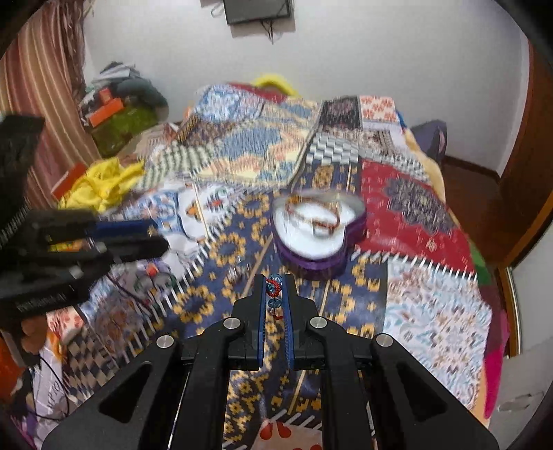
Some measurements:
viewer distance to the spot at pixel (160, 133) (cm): 93.9
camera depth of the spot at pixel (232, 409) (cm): 10.8
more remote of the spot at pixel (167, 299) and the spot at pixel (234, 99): spot at pixel (234, 99)
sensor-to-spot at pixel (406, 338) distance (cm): 12.1
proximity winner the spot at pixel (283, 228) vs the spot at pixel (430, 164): spot at pixel (283, 228)
